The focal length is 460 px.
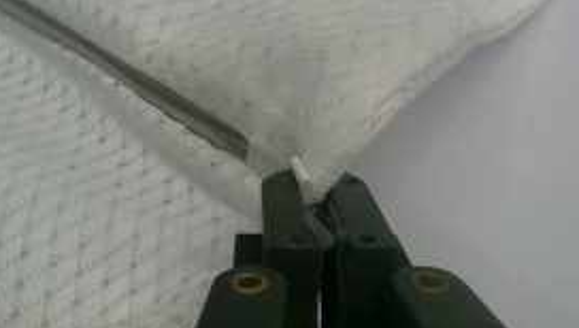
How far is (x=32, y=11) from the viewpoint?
0.629ft

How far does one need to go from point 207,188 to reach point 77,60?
0.080 metres

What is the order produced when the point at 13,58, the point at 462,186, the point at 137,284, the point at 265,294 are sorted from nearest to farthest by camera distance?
the point at 265,294 < the point at 137,284 < the point at 462,186 < the point at 13,58

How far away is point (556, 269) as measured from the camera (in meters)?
0.144

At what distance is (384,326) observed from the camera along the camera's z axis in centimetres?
7.4

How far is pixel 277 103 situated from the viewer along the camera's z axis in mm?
145

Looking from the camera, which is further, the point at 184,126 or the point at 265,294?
the point at 184,126

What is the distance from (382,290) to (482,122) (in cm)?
11.5

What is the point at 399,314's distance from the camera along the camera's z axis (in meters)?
0.067

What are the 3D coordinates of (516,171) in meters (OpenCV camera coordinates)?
(0.077, 0.003, 0.161)

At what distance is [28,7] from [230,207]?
13.0 cm

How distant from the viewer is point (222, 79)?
161mm

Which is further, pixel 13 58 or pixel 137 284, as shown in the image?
pixel 13 58

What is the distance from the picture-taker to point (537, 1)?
19.7 cm

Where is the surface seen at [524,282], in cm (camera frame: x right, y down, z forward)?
(7.2, 3.6, 14.2)

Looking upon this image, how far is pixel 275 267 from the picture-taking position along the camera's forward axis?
0.255ft

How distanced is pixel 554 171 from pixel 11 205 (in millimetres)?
183

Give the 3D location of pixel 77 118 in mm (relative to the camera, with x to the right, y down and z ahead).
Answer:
(-81, -17, 173)

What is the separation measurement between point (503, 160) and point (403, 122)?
0.119 feet

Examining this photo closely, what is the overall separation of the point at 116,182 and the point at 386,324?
0.381 feet

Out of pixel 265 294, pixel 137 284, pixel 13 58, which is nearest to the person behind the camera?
pixel 265 294

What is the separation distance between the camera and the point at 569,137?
168 mm

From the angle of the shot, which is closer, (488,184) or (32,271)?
(32,271)
